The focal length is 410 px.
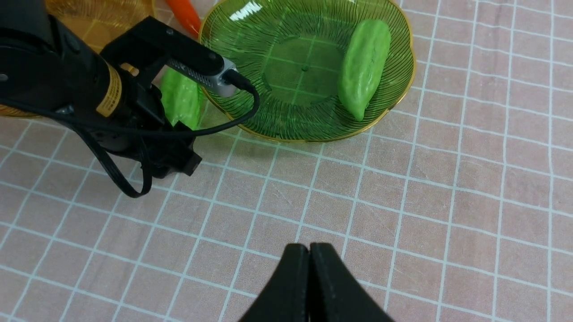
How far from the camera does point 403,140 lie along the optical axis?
1.485ft

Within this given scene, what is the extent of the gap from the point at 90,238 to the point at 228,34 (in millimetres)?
280

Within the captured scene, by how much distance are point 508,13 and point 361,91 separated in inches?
10.23

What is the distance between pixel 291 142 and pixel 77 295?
250 mm

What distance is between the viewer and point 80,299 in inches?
15.03

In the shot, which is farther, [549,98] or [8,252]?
[549,98]

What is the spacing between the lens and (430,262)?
39.4cm

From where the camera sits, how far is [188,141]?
390 mm

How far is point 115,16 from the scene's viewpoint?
53.0cm

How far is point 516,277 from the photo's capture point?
0.39 meters

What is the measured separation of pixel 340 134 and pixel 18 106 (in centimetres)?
29.3

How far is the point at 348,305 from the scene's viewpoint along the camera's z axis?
0.08m

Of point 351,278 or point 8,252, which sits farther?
point 8,252

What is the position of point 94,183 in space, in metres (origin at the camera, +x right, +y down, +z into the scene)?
(-0.214, 0.016, 0.435)

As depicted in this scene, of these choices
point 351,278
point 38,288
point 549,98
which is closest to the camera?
point 351,278

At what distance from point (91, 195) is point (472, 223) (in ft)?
1.29

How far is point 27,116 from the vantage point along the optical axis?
0.46 m

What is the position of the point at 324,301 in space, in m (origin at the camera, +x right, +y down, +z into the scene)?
(0.006, 0.028, 0.084)

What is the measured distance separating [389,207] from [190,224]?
0.20 metres

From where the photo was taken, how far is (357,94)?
43.6cm

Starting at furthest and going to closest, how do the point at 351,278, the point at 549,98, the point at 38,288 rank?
the point at 549,98
the point at 38,288
the point at 351,278

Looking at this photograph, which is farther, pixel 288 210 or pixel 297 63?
pixel 297 63

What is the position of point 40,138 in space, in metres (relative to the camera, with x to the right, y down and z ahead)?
(-0.287, -0.033, 0.460)
